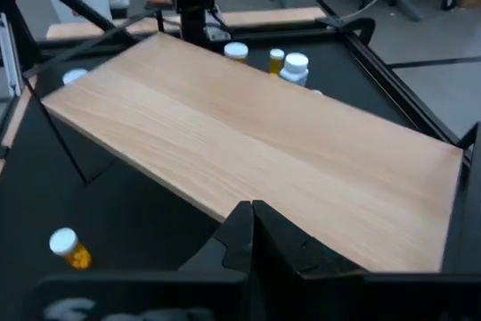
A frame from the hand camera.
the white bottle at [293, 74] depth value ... 50.4 centimetres
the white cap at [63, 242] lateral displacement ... Left: 17.8 centimetres
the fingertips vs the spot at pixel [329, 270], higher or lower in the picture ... Higher
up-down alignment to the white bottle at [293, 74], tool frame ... Up: 2.2 centimetres
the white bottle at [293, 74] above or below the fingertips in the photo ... Above
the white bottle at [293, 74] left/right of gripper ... Right
